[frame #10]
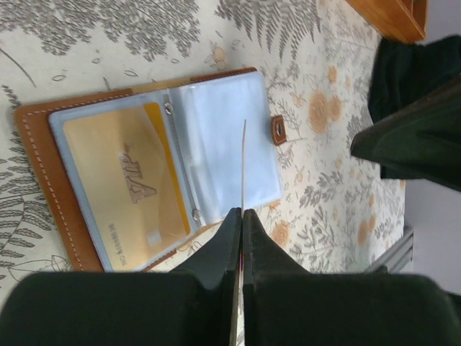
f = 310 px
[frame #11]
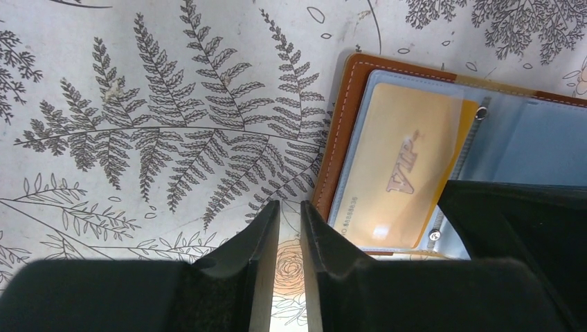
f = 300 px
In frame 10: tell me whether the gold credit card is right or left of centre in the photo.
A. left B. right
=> A.
